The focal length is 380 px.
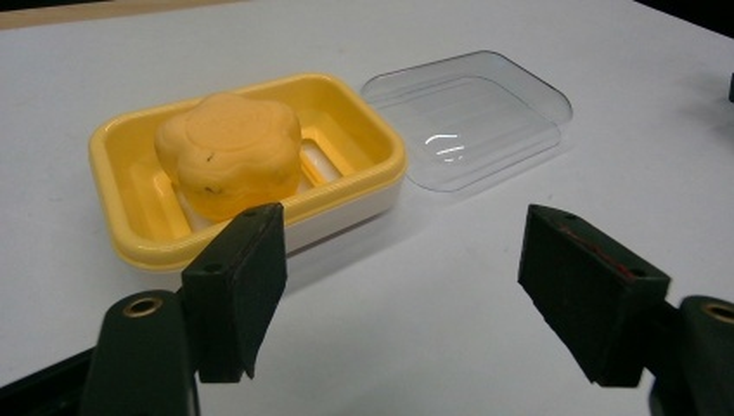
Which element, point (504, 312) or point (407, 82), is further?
point (407, 82)

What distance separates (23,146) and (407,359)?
0.234 metres

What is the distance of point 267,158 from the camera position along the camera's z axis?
15.6 cm

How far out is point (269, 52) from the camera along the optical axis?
0.984 ft

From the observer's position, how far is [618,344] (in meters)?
0.068

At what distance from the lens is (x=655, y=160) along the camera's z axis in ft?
0.840

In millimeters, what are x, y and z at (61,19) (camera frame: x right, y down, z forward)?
(-264, -163, 322)

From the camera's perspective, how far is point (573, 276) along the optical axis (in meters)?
0.078

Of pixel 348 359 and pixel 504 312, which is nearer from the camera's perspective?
pixel 348 359

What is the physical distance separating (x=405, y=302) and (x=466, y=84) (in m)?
0.202

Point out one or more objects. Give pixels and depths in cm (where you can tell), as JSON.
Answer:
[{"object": "soap dish", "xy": [373, 130], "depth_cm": 19.4}, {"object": "white table", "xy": [433, 345], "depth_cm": 15.5}, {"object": "clear lid", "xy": [471, 108]}, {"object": "orange flower-shaped soap", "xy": [229, 151], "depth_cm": 15.4}]

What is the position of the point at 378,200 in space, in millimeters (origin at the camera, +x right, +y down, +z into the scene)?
(5, -4, 178)

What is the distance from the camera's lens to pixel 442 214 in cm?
20.4

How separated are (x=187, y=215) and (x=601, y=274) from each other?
167 mm

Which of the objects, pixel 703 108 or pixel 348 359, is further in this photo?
pixel 703 108

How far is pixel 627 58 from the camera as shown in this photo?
36.3 centimetres

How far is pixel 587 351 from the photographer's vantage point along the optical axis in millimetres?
74

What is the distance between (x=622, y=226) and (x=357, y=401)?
176mm
